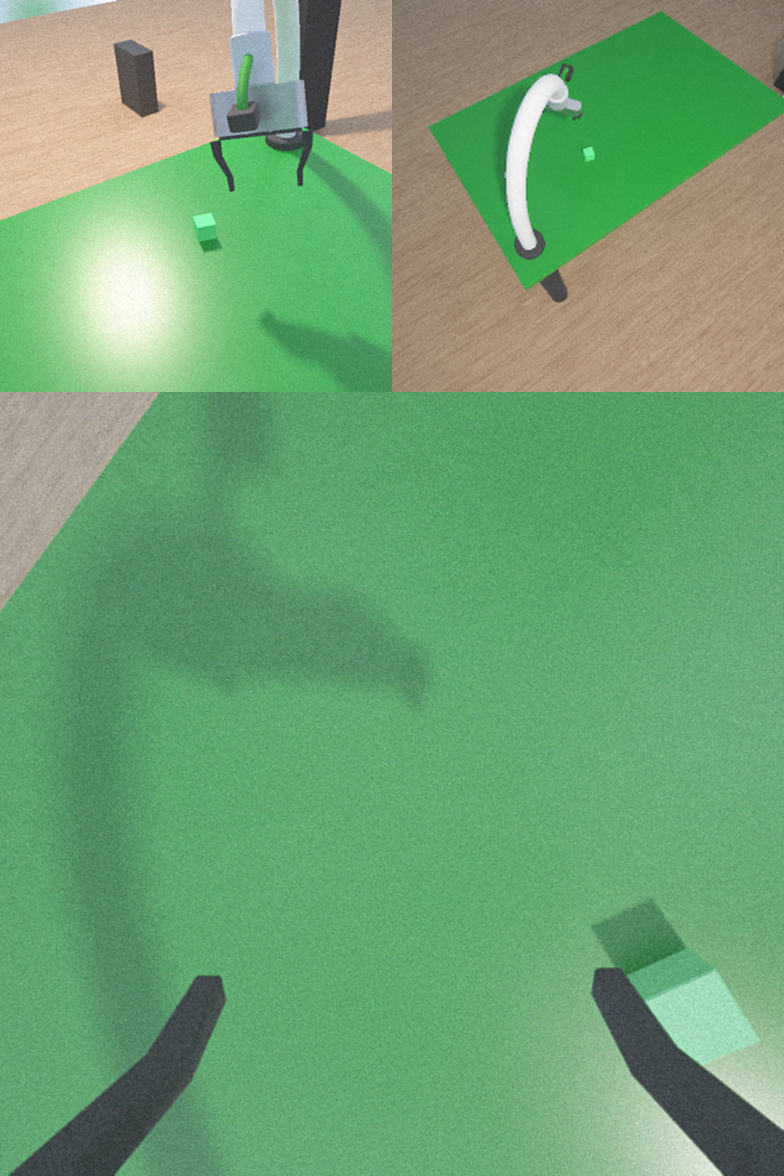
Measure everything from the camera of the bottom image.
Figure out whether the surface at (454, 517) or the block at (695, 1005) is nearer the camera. block at (695, 1005)
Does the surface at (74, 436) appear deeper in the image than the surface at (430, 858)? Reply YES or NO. YES
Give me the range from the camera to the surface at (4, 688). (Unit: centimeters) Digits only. 33.7
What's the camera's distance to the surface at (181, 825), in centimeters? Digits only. 29.8
